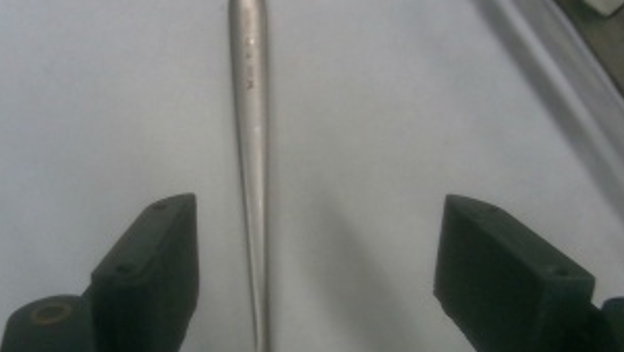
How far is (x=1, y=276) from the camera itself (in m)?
0.145

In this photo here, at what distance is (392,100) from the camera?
0.524 feet

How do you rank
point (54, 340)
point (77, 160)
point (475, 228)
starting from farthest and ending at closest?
point (77, 160) > point (475, 228) > point (54, 340)

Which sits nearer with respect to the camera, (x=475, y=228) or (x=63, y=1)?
(x=475, y=228)

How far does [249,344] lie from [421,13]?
0.423ft

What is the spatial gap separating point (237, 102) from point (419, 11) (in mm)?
72

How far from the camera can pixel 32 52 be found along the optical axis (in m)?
0.156

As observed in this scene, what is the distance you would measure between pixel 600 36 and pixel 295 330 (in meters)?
0.139

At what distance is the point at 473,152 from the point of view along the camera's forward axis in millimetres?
159

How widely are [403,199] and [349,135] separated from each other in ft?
0.094

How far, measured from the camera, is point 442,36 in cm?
16.4

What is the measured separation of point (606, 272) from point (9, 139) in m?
0.209

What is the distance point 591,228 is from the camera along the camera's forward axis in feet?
0.516

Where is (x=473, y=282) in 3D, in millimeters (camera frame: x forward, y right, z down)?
(88, 31, 21)

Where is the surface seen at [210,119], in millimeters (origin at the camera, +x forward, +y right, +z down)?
(156, -36, -20)

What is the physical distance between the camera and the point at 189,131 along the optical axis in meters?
0.155

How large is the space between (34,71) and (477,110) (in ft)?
0.515

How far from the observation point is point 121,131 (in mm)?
153

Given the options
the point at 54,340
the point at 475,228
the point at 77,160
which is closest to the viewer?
the point at 54,340

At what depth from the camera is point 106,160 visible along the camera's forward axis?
0.498 feet

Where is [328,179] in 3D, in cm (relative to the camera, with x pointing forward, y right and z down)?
(15.5, 0.5, 0.1)

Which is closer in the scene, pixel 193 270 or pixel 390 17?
pixel 193 270
